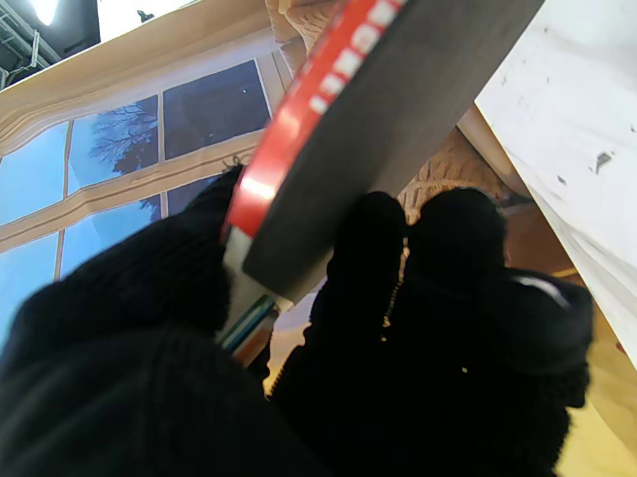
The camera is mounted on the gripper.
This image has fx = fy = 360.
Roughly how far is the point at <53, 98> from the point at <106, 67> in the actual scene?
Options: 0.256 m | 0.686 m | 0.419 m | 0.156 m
0.156 m
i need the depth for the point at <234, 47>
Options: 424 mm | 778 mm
778 mm
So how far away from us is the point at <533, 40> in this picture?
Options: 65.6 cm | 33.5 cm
33.5 cm
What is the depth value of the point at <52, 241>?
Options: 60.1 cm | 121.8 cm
60.1 cm
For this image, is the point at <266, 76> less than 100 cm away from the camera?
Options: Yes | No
Yes
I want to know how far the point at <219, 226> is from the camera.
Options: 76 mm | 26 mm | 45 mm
76 mm
